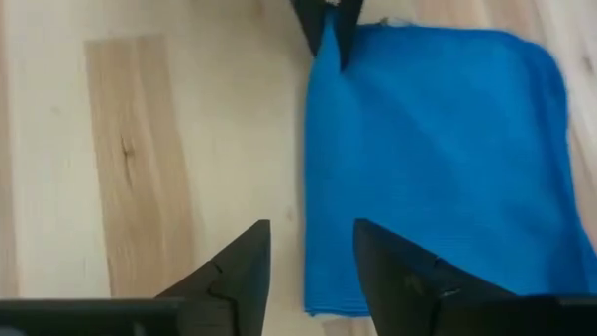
> Range to the small peak at pixel 337,44?
16.2 cm.
> Before approaching the small peak at pixel 337,44, how far must I move horizontally and vertically to be lined up?
About 1.7 cm to the right and 6.1 cm up.
